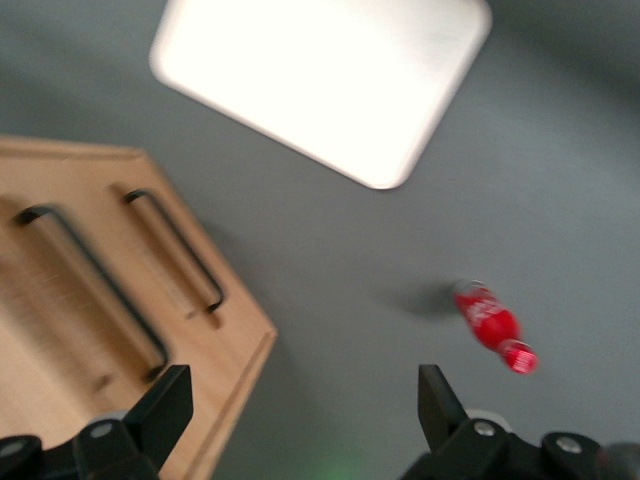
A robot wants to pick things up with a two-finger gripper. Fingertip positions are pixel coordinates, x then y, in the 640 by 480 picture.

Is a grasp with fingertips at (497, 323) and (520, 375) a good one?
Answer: Yes

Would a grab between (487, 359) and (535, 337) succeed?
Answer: Yes

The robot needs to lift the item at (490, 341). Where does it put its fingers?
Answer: [[488, 371], [527, 320]]

